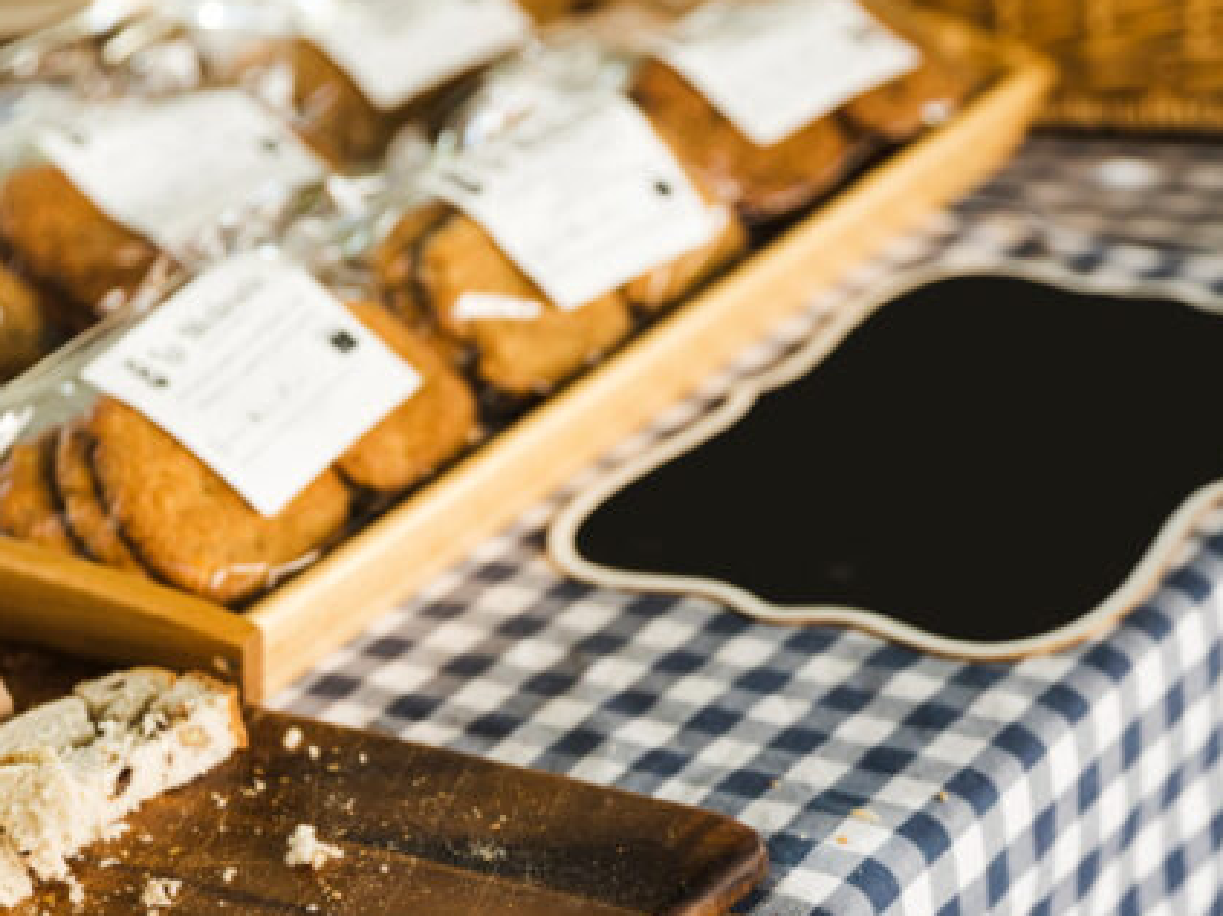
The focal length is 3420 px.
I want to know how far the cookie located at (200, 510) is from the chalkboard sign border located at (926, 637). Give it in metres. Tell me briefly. Around 0.214 m.
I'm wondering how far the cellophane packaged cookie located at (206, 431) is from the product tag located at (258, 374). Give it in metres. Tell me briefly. Roughly 0.031 m.
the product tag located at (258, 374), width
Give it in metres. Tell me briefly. It's about 0.071 m across.
